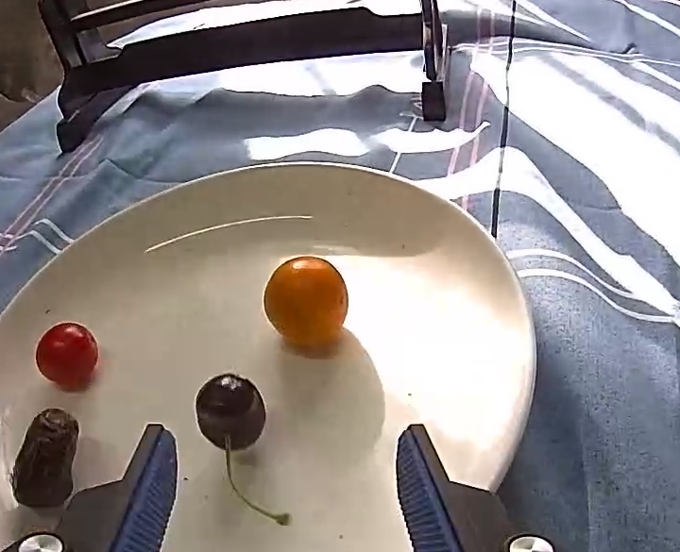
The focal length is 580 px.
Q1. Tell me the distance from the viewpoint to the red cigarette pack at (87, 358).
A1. No red cigarette pack in this image.

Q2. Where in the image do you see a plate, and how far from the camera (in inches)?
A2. (433, 292), 10.2in

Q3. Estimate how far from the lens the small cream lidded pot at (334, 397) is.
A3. No small cream lidded pot visible.

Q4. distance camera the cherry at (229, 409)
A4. ~8.1in.

